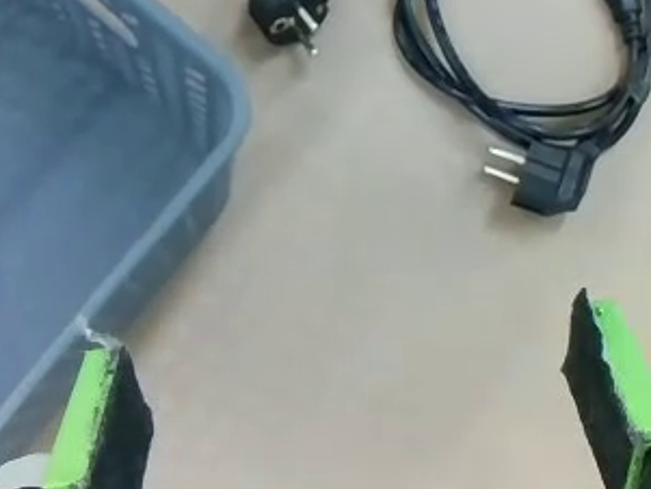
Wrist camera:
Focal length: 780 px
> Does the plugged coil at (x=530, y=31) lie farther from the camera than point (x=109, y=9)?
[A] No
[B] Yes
B
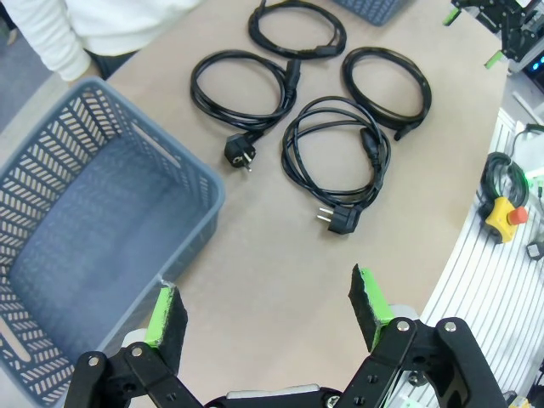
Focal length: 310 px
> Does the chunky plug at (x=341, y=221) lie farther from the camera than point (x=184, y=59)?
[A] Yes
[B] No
B
